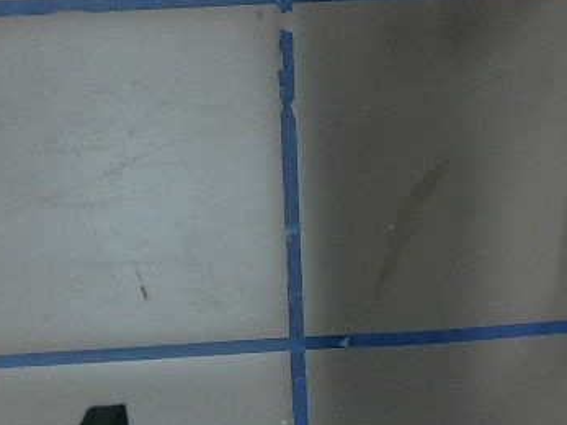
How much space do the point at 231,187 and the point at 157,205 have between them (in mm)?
50

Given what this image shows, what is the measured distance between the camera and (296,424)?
55.3 centimetres

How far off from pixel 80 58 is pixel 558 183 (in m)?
0.321

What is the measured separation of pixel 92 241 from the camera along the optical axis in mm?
509

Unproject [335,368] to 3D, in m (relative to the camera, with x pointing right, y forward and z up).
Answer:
(0.037, 0.540, -0.108)

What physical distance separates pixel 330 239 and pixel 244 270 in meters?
0.062

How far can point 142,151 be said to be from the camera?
49.1 cm

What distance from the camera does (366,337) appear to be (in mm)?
533

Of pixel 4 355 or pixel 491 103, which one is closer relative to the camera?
pixel 491 103

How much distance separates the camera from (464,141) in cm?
49.2

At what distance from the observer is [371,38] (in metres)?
0.470

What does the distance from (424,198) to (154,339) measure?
20.7 cm

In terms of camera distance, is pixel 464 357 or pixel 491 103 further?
pixel 464 357

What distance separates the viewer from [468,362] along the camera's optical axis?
54.0 centimetres

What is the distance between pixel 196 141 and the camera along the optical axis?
48.9cm

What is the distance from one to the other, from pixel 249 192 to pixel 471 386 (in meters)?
0.212

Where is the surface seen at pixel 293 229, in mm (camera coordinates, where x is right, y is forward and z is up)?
(7, 508, -11)

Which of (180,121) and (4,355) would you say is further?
(4,355)

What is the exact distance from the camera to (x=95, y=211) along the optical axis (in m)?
0.503

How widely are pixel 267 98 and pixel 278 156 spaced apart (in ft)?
0.126

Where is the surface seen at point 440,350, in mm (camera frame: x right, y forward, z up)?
(109, 537, -96)
